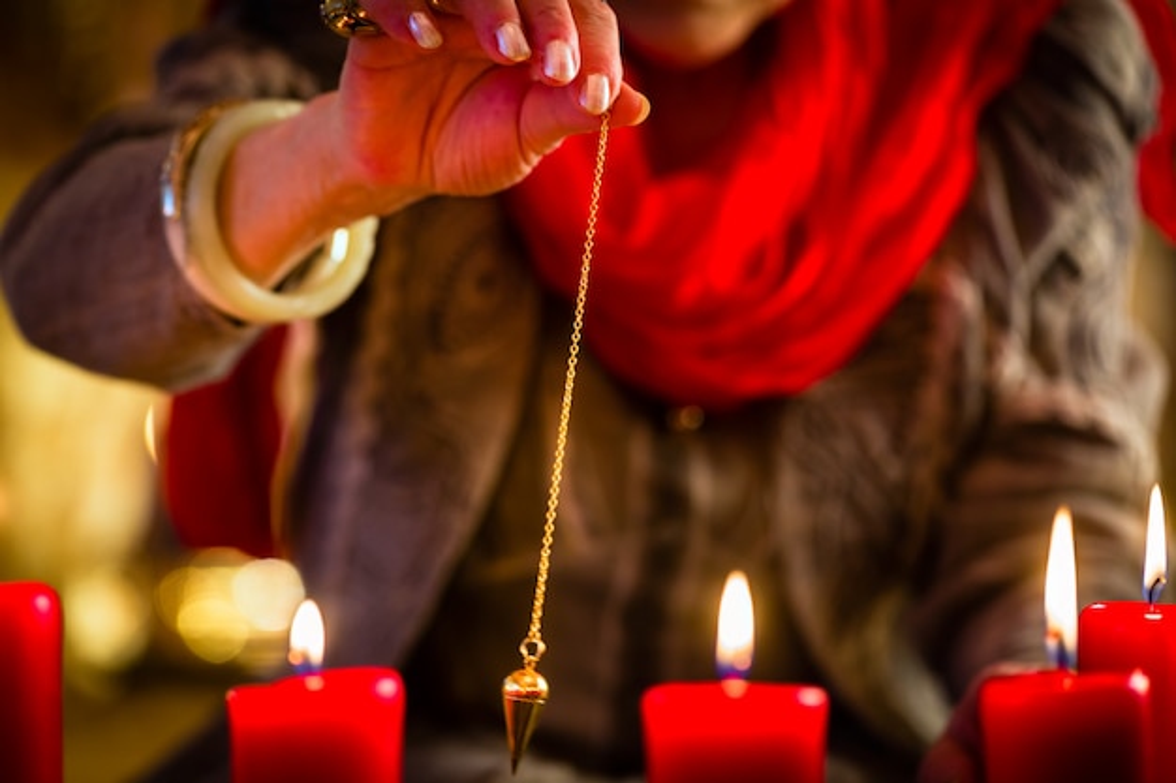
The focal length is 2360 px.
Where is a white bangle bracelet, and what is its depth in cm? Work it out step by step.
Pixel: (211, 245)
Edge pixels: (177, 136), (320, 314)
Size in the image = sqrt((320 - 177)^2 + (314 - 136)^2) = 228 px
True size ≈ 7.9 cm
Depth = focal length * true size / size in the image = 2360 * 7.9 / 228 = 81.8 cm
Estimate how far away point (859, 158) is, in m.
0.964
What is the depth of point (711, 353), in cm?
95.1
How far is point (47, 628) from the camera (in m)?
0.645
